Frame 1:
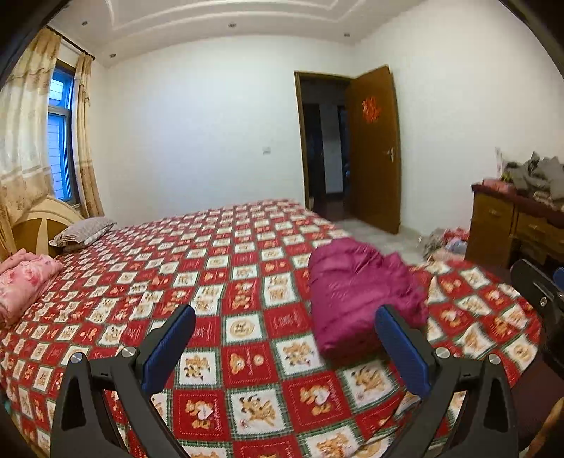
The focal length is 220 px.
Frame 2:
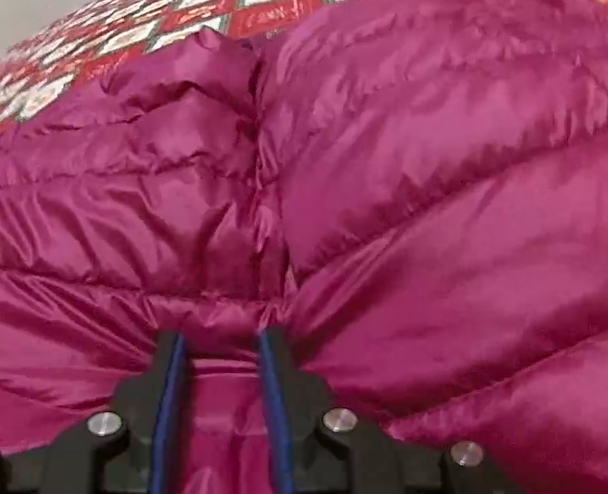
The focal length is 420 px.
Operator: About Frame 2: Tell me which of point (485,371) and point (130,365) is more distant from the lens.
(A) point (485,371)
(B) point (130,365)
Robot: B
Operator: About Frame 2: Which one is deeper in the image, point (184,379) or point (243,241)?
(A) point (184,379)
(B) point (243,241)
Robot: B
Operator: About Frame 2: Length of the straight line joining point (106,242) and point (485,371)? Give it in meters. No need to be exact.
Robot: 0.1 metres
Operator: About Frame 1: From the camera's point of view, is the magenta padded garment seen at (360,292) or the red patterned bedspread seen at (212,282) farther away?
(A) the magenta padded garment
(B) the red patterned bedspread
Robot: B
